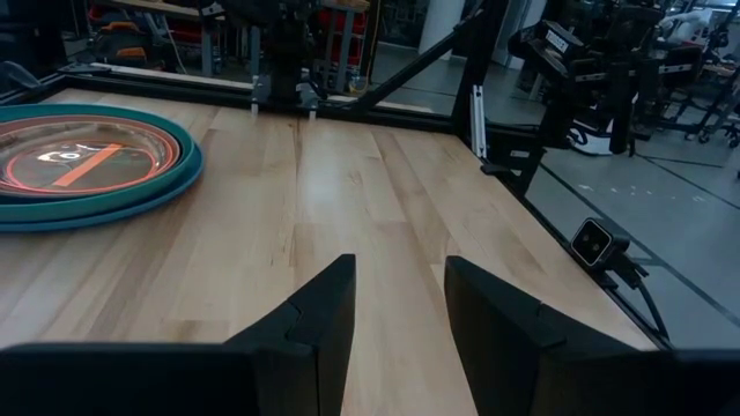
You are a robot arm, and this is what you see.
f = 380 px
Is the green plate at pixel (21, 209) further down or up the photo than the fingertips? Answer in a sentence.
The green plate at pixel (21, 209) is further up in the photo.

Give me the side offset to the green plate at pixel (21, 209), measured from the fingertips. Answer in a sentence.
The arm's lateral step to align the jaws with the green plate at pixel (21, 209) is 29.4 cm to the left.

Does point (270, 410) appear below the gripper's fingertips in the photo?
Yes.

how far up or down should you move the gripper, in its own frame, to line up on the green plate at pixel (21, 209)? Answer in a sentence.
In the gripper's frame, the vertical correction needed to align with the green plate at pixel (21, 209) is 4.5 cm down.

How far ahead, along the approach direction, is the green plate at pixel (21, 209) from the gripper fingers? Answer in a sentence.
The along-axis distance from the fingertips to the green plate at pixel (21, 209) works out to 18.3 cm.

